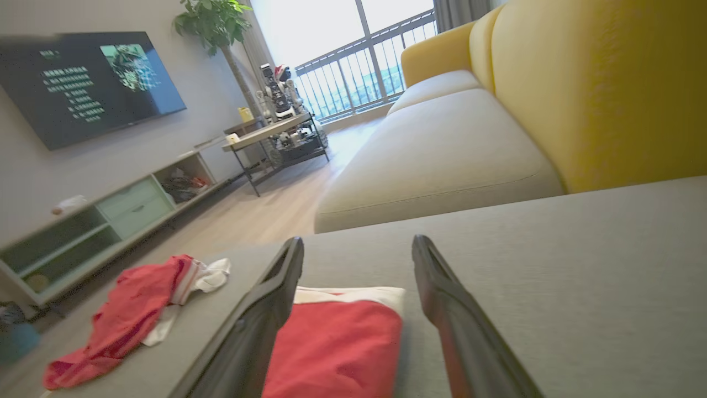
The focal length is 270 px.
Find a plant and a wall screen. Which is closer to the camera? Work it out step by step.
Plant: at (212, 19), depth ~ 276.2 cm
Wall screen: at (88, 83), depth ~ 185.6 cm
Depths: 185.6 < 276.2
Closer: wall screen
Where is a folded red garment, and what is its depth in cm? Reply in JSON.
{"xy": [336, 349], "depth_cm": 18.5}
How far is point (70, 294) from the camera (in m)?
1.751
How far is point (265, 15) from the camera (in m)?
3.324
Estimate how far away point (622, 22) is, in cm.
32.7
